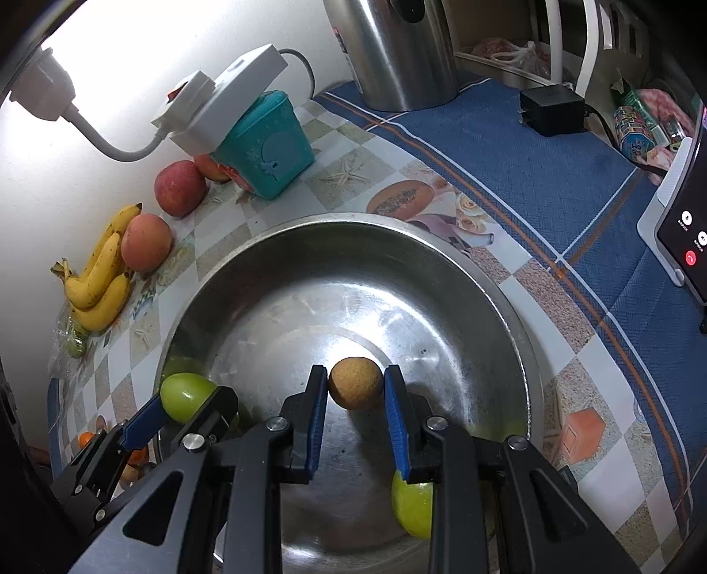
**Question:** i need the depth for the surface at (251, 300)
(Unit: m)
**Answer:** 0.185

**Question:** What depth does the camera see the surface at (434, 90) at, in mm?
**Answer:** 220

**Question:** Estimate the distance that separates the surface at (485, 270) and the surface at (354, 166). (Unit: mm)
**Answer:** 150

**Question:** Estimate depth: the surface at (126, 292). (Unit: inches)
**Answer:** 10.6

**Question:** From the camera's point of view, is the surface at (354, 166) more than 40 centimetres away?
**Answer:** no

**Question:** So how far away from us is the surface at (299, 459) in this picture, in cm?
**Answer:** 6.6

